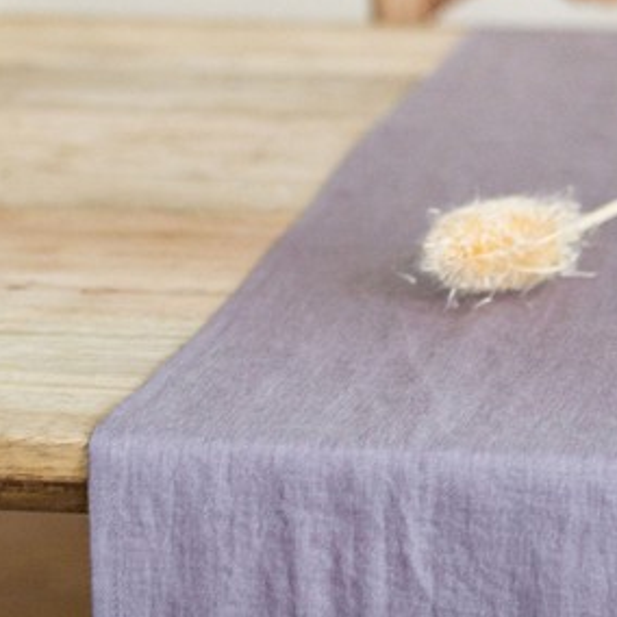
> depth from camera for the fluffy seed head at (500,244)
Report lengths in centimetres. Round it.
It's 178 centimetres away.
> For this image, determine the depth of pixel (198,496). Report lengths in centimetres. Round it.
About 166 centimetres.
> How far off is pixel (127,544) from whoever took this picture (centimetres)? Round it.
Approximately 167 centimetres.
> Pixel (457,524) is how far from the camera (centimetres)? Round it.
It's about 165 centimetres away.
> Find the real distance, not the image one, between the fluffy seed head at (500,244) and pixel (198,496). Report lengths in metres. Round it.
Around 0.22 metres, point to point.
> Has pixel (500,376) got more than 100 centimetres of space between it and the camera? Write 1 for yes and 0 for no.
1
